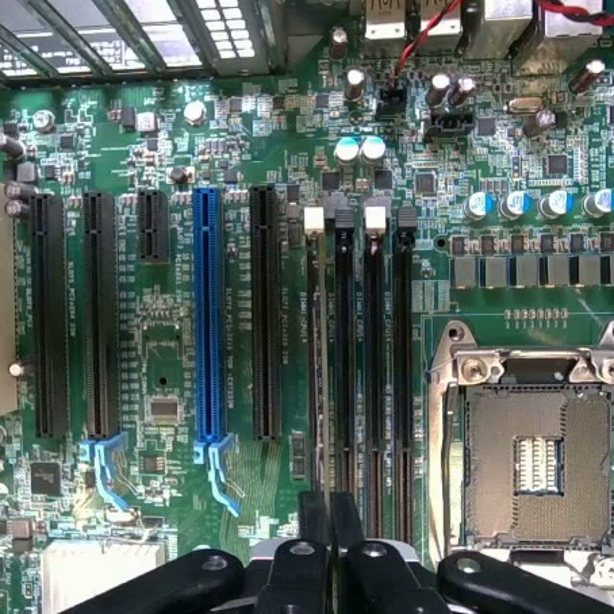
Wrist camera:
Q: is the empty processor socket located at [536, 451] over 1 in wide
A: Yes.
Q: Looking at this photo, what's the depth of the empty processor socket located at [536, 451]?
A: 7.4 in or so.
